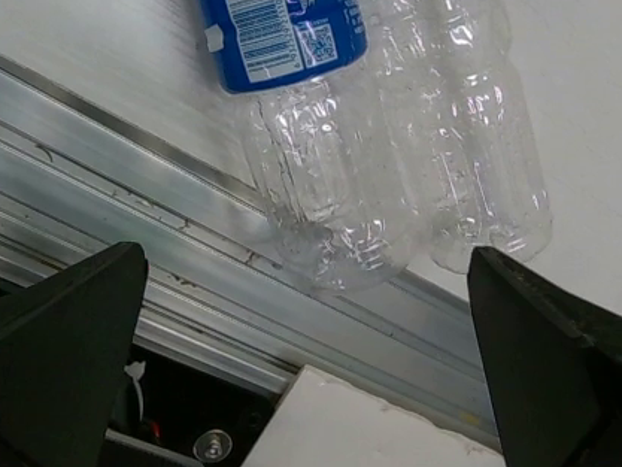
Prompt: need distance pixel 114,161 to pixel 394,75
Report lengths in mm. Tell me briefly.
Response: Looks like 134 millimetres.

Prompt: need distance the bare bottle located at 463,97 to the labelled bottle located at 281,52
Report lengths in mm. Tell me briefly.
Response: Looks like 91 millimetres.

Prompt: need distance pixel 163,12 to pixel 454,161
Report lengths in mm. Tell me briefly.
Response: Looks like 152 millimetres.

